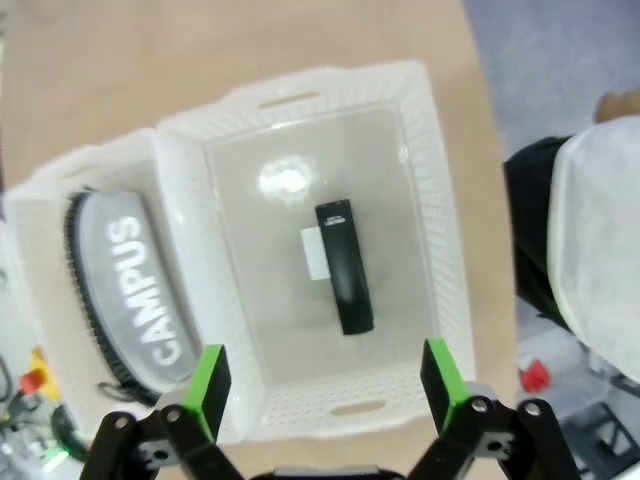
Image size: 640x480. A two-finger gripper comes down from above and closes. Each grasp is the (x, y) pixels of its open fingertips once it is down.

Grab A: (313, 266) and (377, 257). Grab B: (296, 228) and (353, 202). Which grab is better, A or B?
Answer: A

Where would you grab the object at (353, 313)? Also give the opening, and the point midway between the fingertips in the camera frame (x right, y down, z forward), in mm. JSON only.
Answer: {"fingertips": [[317, 268], [373, 256]], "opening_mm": 50, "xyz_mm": [21, 15, 322]}

